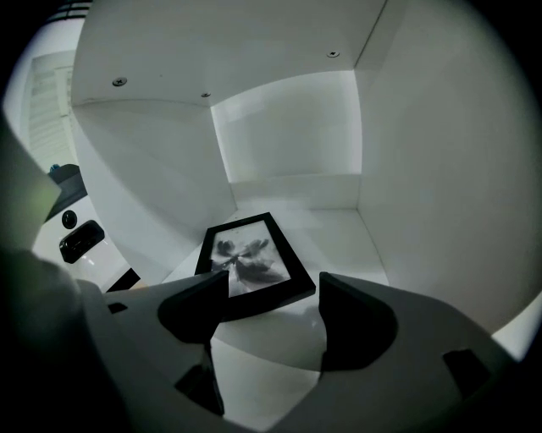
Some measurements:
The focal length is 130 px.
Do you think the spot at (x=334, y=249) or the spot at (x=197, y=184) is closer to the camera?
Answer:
The spot at (x=334, y=249)
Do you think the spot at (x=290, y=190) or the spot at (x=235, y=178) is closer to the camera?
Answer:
The spot at (x=290, y=190)
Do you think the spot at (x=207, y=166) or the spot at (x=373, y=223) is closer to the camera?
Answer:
The spot at (x=373, y=223)
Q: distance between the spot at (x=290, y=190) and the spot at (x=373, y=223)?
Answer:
Approximately 6 inches
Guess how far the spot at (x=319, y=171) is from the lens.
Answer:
Approximately 9 inches
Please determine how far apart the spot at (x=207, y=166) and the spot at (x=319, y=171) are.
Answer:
Approximately 8 inches
